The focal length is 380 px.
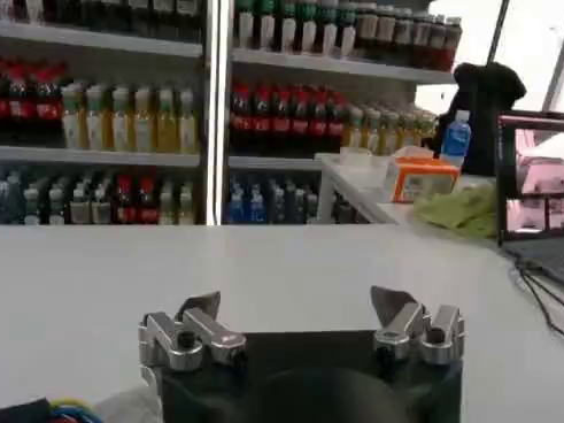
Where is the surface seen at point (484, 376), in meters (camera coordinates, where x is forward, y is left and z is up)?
(0.373, -0.204, -0.166)

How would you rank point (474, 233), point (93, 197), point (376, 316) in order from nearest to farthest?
point (376, 316), point (474, 233), point (93, 197)

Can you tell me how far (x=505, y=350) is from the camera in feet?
1.362

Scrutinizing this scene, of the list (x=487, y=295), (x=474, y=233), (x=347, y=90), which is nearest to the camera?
(x=487, y=295)

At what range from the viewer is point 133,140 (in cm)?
128.8

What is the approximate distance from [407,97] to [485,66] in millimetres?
540

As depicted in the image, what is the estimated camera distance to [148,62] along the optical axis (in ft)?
5.001

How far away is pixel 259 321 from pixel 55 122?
1146 millimetres

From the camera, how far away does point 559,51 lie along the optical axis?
2106mm

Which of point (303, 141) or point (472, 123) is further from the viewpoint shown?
point (303, 141)

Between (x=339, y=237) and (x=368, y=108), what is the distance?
0.994 metres

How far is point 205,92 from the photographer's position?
1168 millimetres

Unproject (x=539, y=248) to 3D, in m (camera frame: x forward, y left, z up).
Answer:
(0.661, -0.458, -0.066)

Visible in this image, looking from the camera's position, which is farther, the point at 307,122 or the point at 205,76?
the point at 307,122

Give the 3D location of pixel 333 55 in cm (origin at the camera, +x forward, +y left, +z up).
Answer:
(136.1, -18.5, 55.4)

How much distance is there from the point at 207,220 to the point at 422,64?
99.5 cm

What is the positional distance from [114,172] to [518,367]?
1465 millimetres

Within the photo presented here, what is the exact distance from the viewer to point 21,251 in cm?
50.7

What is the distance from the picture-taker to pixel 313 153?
4.733 ft

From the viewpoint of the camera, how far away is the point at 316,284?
0.507 meters

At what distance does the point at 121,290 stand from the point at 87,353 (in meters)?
0.105

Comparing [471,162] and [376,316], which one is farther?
[471,162]

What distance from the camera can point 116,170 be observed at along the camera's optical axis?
149.7 cm
